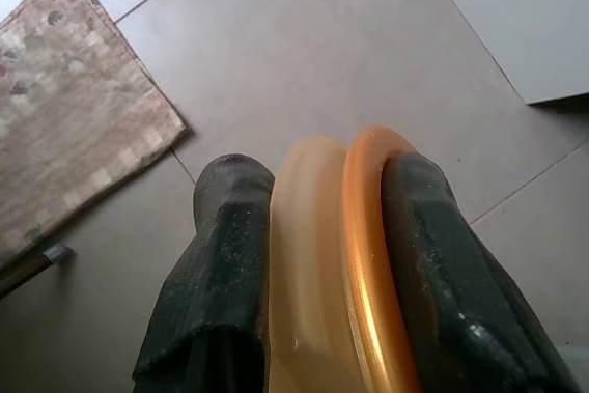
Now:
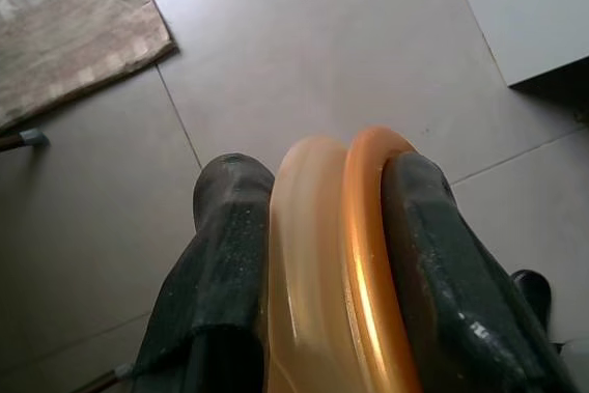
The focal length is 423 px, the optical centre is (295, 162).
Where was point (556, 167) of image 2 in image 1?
[585, 172]
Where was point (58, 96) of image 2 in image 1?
[76, 206]
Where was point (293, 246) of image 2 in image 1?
moved
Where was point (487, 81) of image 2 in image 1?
[506, 102]
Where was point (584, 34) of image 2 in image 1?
out of view
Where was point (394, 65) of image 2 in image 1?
[414, 105]
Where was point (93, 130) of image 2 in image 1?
[120, 231]
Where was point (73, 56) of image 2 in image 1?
[82, 161]
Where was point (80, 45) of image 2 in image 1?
[87, 147]
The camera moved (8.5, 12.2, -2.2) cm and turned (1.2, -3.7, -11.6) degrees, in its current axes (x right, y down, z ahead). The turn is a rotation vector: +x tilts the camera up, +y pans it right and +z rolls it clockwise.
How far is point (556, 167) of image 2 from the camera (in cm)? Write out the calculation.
Same point in image 1: (585, 172)
Lens distortion: small
Without the rotation = (585, 172) rotated by (-1.2, 3.7, 11.6) degrees = (618, 245)
Shift in y = 245 - 167 = 78 px
Pixels from centre = 245 - 162 = 83 px
Depth = (focal length * move down - pixels from centre * move ahead) / shift = (423 * 12.2 - 83 * (-2.2)) / 78 = (5160.6 - (-182.6)) / 78 = 5343.2 / 78 = 68.5 cm
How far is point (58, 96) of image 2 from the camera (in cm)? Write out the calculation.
Same point in image 1: (76, 206)
Lens distortion: small
Without the rotation = (76, 206) rotated by (-1.2, 3.7, 11.6) degrees = (104, 172)
Shift in y = 172 - 96 = 76 px
Pixels from centre = 172 - 162 = 10 px
Depth = (focal length * move down - pixels from centre * move ahead) / shift = (423 * 12.2 - 10 * (-2.2)) / 76 = (5160.6 - (-22)) / 76 = 5182.6 / 76 = 68.2 cm
